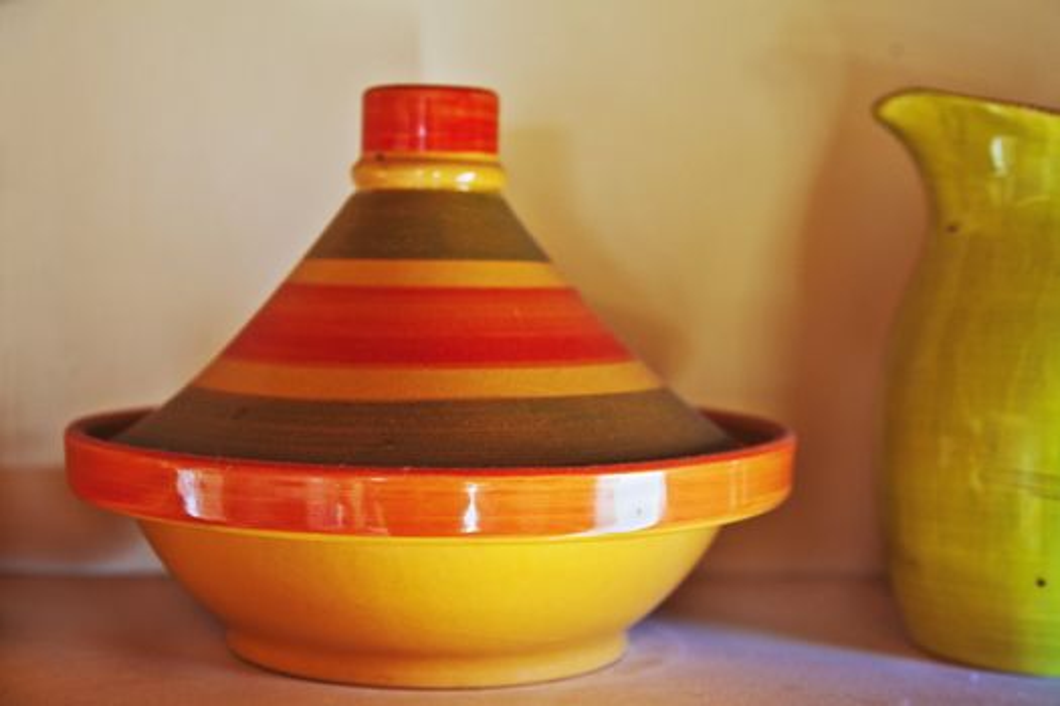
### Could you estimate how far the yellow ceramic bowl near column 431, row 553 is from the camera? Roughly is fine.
84 centimeters

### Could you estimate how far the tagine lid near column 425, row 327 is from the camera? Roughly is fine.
90 centimeters

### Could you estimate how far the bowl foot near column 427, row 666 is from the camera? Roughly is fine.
89 centimeters

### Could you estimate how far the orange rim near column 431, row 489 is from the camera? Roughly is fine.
82 centimeters

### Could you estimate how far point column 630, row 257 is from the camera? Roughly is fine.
110 centimeters

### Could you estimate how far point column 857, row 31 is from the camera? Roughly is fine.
110 centimeters

